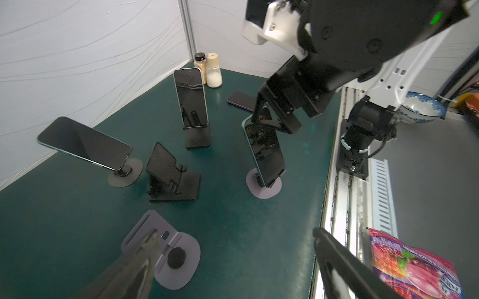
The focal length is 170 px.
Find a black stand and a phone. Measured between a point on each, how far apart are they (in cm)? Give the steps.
Black stand: at (198, 138), depth ≈ 50.7 cm
Phone: at (67, 136), depth ≈ 34.1 cm
Gap in the image plane ≈ 23.1 cm
Depth gap = 50.7 - 34.1 = 16.6 cm
Straight-line distance = √(gap in the image plane² + depth gap²) = √(23.1² + 16.6²) = 28.4 cm
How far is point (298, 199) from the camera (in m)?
0.384
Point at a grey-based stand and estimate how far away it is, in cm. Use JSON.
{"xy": [122, 179], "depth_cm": 42.8}
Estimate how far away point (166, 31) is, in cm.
72.3
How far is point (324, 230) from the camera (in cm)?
9.2
